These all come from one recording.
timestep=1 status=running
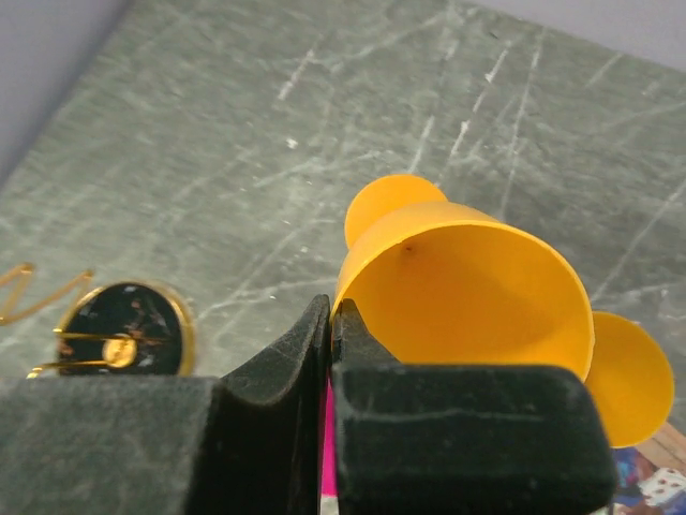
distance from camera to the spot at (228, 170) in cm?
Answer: 51.5
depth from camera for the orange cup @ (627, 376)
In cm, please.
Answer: 28.1
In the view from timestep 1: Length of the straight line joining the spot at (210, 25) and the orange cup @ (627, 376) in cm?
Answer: 61.9
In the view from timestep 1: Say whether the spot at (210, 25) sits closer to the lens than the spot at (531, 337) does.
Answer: Nope
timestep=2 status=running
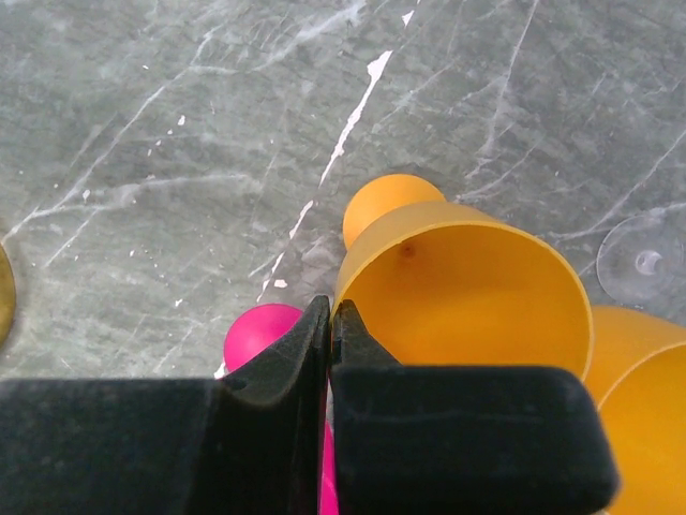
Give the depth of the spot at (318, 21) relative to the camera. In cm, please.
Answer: 27.4
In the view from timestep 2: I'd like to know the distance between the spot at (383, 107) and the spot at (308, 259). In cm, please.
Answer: 11.7
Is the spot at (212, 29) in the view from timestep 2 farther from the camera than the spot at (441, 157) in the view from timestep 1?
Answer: Nope
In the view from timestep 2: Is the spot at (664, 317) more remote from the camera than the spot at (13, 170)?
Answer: Yep
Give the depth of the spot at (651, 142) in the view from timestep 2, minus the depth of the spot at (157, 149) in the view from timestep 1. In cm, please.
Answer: -23.0
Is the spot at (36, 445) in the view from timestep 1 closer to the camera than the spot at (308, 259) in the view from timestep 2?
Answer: Yep
